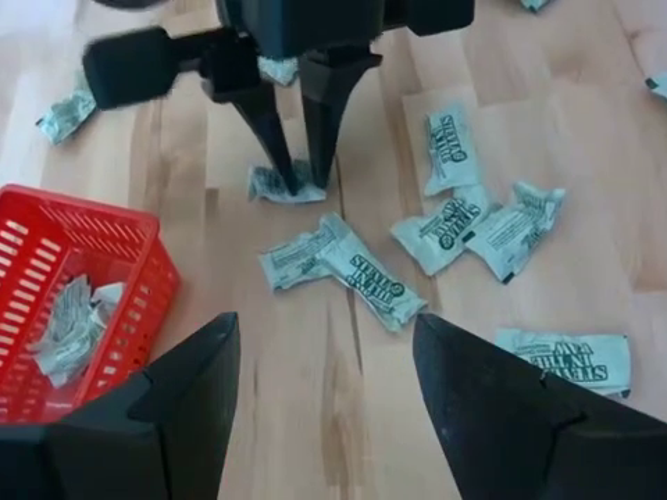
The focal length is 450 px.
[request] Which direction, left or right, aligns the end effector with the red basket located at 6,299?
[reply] Left, judging by the image.
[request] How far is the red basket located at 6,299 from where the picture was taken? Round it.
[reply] Roughly 10 inches from the viewpoint.
